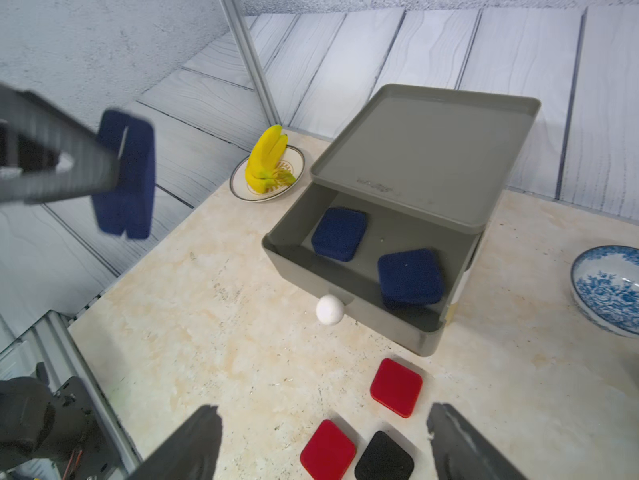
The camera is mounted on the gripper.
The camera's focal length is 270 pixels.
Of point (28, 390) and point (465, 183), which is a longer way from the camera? Point (28, 390) is further away.
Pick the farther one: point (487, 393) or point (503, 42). Point (503, 42) is more distant.
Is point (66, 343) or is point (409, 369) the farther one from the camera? Point (66, 343) is deeper.
